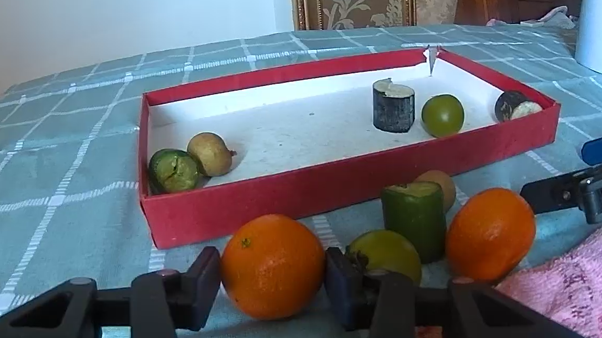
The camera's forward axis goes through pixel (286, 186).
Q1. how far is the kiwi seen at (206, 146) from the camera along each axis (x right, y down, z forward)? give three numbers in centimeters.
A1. [-4.2, -0.8, 24.7]

